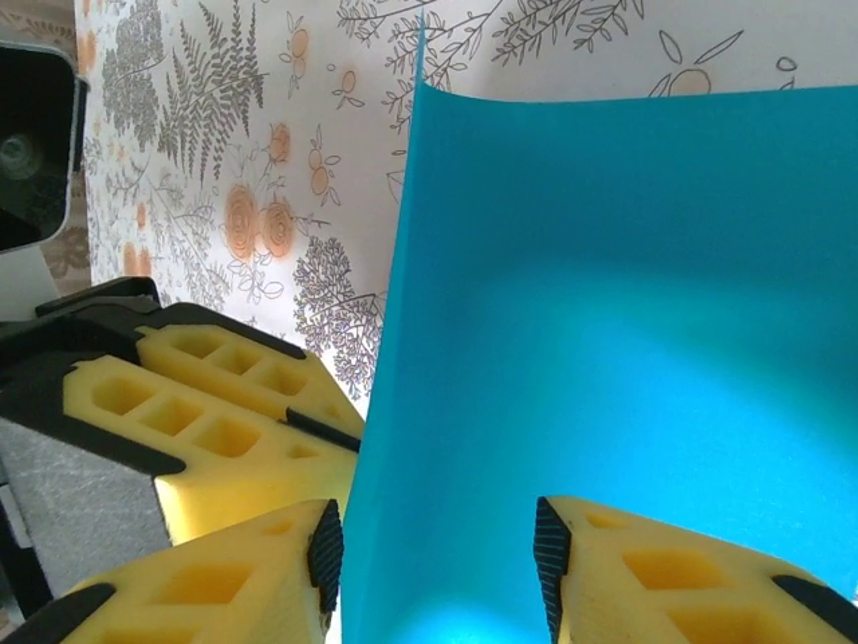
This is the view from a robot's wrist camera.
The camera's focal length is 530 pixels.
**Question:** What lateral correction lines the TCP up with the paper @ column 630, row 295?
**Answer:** right 4.8 cm

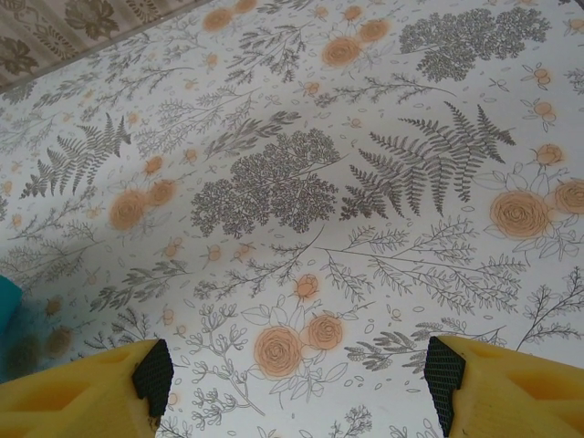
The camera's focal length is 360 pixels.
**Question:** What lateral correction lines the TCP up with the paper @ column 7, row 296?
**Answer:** left 28.3 cm

